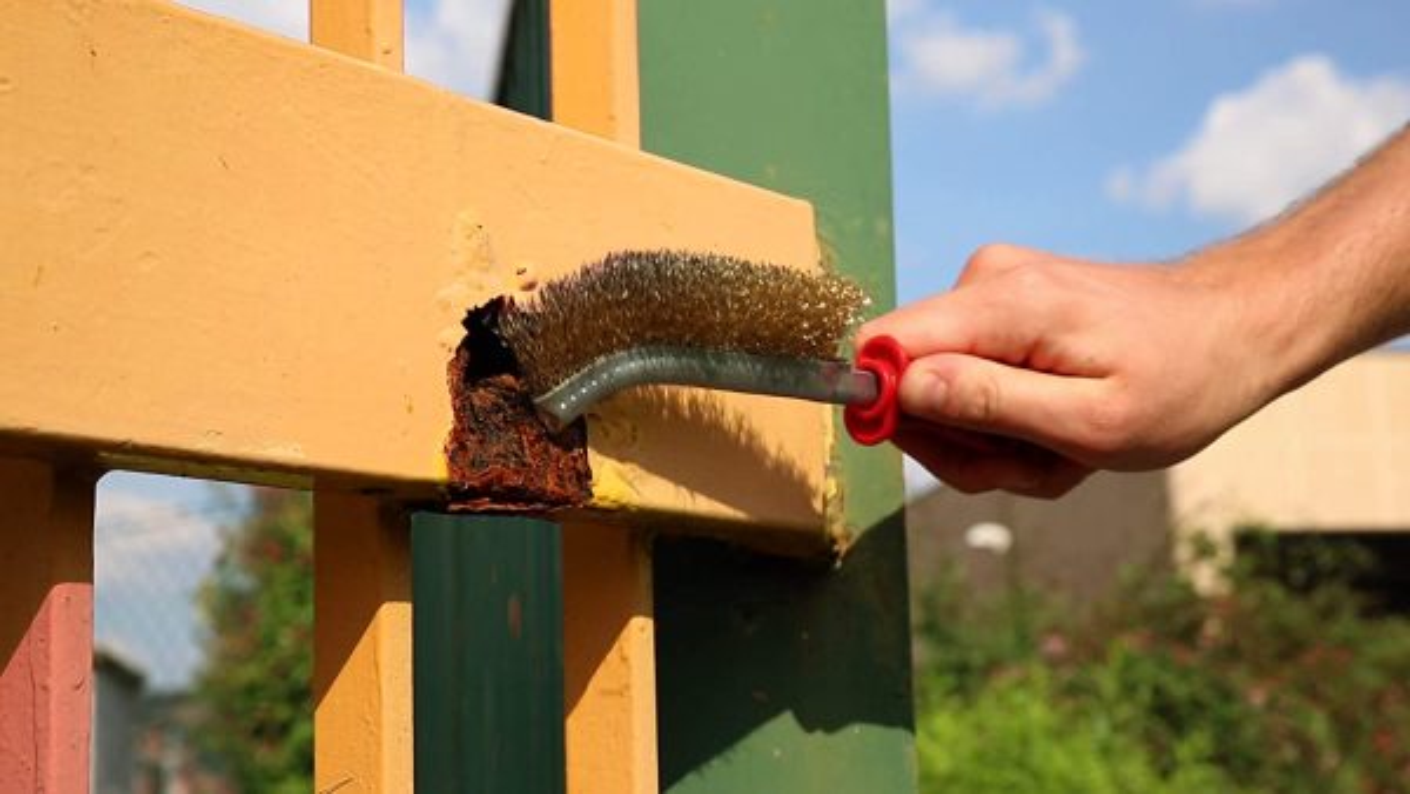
By my estimate, the curved metal shaft is 110 centimetres from the camera.
The estimated depth of the spot at pixel (x=598, y=381) from the camera is 106 centimetres.
The camera's distance to the spot at pixel (x=1185, y=294) is greater than its distance to the spot at pixel (x=334, y=95) by 16 centimetres.
The brush bristle at pixel (x=677, y=313) is at a depth of 109 centimetres.
